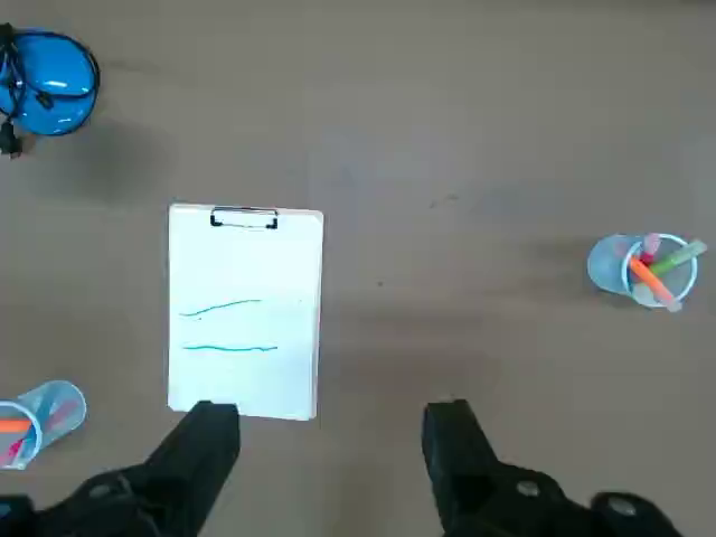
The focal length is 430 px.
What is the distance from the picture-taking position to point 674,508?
0.651 metres

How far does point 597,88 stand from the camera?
0.583 meters

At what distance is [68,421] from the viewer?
625mm

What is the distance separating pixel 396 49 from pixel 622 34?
30.2 cm

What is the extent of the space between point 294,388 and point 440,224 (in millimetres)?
321

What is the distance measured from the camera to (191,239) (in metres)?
0.619

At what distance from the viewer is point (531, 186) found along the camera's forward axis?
600 millimetres

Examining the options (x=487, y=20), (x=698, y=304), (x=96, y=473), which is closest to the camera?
(x=487, y=20)

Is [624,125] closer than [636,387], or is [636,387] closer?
[624,125]

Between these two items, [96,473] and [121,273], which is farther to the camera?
[96,473]

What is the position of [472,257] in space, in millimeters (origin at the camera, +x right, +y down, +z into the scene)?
(158, -22, 614)

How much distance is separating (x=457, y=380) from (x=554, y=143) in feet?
1.188

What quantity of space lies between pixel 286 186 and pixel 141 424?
16.76 inches

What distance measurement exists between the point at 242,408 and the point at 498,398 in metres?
0.382

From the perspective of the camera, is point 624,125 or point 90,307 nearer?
point 624,125

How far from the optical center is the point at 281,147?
60.2 cm

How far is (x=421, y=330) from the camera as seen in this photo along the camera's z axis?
0.628 meters

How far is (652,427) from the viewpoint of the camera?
0.638m

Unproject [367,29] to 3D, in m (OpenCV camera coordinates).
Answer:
(0.008, -0.329, 0.581)

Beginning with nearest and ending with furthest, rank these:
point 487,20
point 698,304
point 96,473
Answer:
1. point 487,20
2. point 698,304
3. point 96,473

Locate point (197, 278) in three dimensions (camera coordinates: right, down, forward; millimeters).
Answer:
(-237, 7, 625)

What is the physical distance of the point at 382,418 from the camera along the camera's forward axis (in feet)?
2.119

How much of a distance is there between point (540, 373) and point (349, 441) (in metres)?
0.301
